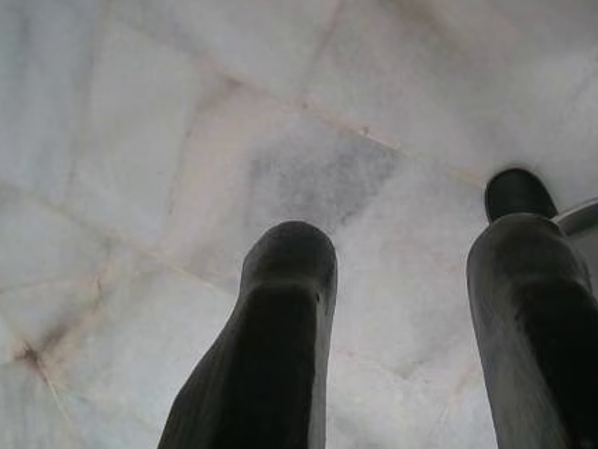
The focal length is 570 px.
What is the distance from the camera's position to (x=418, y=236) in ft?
2.008

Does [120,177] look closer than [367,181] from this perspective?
No

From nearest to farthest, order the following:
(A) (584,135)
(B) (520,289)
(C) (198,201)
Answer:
(B) (520,289) < (A) (584,135) < (C) (198,201)

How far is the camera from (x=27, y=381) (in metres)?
0.805

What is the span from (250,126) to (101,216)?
0.742ft

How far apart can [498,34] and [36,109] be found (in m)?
0.551

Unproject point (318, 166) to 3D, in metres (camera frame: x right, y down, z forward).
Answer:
(0.022, -0.064, 0.634)

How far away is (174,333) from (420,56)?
0.440 meters

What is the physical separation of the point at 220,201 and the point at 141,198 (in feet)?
0.337

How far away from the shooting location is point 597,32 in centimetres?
53.1

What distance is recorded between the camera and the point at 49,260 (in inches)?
29.96

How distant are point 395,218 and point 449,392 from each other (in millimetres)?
208

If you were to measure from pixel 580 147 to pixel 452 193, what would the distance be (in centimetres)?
13.8

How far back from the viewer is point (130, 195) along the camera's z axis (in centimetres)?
71.0

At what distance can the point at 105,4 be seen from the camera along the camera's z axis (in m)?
0.684

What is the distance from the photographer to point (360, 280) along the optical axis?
0.640 meters

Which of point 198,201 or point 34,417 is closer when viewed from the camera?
point 198,201

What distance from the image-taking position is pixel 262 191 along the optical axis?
0.658 m

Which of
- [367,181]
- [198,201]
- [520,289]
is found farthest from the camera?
[198,201]

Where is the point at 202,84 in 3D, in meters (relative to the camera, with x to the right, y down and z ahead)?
(-0.108, -0.159, 0.660)

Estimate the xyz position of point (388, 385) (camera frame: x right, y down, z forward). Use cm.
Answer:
(10.3, 18.6, 64.8)

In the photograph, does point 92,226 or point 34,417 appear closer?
point 92,226

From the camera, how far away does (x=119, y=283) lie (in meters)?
0.734
